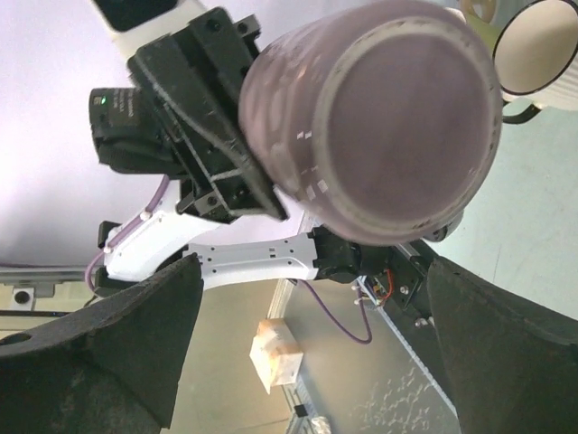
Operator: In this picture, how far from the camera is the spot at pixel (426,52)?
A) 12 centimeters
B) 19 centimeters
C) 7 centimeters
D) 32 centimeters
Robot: A)
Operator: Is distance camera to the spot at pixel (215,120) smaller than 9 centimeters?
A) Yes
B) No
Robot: B)
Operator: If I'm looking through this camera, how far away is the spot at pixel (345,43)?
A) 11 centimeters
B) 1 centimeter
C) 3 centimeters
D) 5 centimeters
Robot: A)
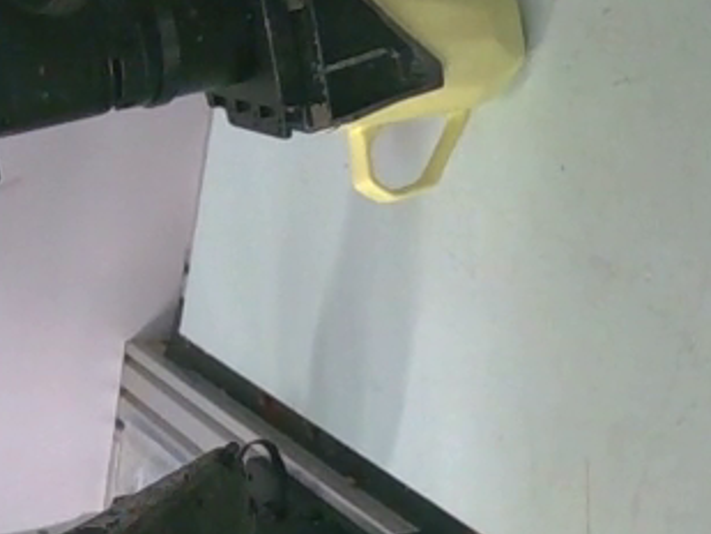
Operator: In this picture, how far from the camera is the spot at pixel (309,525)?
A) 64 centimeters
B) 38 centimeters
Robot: A)
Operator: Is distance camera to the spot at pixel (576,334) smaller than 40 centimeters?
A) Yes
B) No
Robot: B)
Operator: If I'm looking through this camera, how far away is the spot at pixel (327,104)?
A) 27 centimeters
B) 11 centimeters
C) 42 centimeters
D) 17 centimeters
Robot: C)
